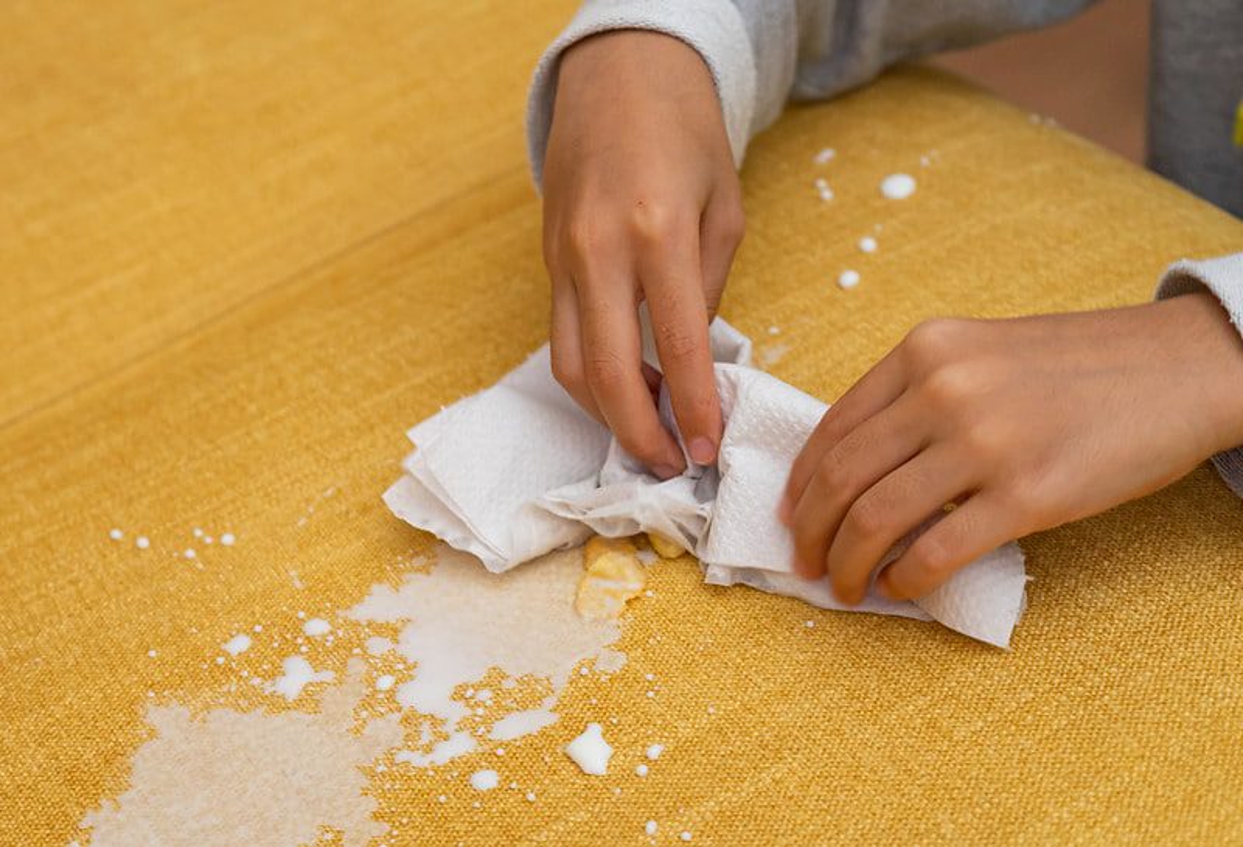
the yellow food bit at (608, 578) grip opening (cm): 2.0
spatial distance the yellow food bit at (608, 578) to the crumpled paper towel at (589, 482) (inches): 1.4
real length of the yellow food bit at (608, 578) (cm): 2.8
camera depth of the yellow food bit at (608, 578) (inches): 26.3
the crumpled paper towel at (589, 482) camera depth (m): 0.686
